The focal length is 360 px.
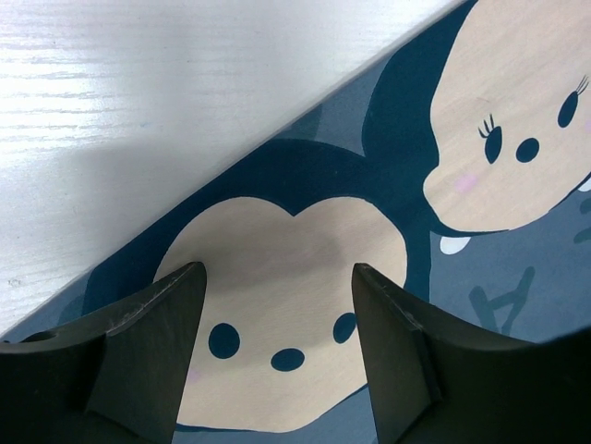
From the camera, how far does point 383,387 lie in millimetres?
99

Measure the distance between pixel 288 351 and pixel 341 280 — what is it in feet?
0.142

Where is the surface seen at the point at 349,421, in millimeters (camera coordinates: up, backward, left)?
(-115, -213, -34)

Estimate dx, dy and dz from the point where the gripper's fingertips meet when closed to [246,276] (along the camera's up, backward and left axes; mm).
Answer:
(-4, -5, 14)

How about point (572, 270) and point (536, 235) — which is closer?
point (536, 235)

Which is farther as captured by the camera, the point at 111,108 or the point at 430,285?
the point at 430,285

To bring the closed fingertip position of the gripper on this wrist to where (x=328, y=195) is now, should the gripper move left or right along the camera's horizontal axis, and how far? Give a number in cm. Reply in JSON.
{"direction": "right", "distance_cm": 2.1}

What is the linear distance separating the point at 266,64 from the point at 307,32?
0.062ft

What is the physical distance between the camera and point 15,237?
11.9cm

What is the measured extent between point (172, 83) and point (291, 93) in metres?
0.043

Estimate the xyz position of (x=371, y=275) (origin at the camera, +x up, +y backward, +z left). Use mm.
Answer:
(-16, -124, -27)

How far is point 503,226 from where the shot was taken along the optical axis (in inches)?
7.97

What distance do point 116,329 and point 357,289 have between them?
8.7 cm

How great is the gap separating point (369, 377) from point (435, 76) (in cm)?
12.5

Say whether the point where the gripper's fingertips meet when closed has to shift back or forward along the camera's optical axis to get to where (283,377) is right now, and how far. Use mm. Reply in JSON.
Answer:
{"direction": "forward", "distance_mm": 32}

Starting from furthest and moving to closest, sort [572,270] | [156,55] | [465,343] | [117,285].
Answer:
[572,270] > [117,285] > [156,55] > [465,343]

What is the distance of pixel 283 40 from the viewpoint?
0.418ft

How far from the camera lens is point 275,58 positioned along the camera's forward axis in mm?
129

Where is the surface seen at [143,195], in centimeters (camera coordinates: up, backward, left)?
(1.1, -12.9, 5.3)

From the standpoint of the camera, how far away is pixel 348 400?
0.206 meters

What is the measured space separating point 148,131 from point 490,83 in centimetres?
15.1

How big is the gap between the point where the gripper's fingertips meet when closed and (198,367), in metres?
0.060

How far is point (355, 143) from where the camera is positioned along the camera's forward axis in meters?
0.151

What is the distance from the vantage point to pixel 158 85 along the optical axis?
0.390ft

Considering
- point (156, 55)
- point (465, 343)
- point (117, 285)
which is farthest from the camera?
point (117, 285)

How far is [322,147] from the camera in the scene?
0.480ft

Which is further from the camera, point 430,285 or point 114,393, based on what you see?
point 430,285
